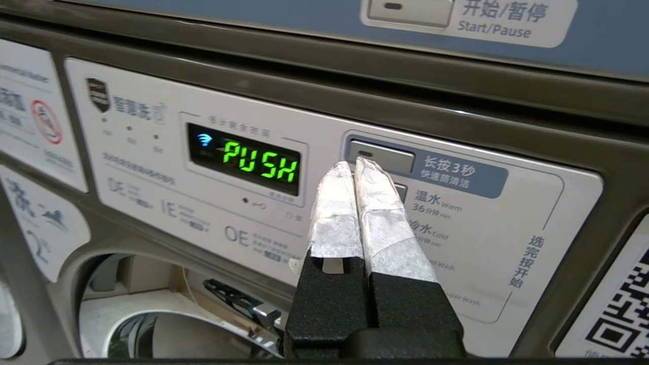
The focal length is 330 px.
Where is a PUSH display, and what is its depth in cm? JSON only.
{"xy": [246, 163], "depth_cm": 17.7}
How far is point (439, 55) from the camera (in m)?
0.125
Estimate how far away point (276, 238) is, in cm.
19.1
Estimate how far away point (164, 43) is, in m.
0.176
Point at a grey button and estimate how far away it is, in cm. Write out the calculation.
Pixel: (383, 155)
Edge pixels: (348, 150), (412, 165)
Apparent size = √((412 - 348)² + (165 - 150)²) = 66 px
Real size ≈ 3.0 cm
Distance = focal length × real size / apparent size = 330 × 3.0 / 66 = 15.0 cm
